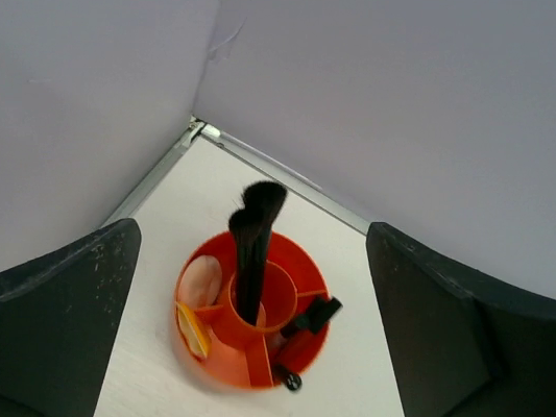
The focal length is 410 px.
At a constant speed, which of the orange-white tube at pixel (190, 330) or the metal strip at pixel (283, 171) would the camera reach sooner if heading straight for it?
the orange-white tube
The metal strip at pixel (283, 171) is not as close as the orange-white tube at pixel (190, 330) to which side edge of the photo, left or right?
left
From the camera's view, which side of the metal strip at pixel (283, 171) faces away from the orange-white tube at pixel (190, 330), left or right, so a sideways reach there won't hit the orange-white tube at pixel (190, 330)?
right
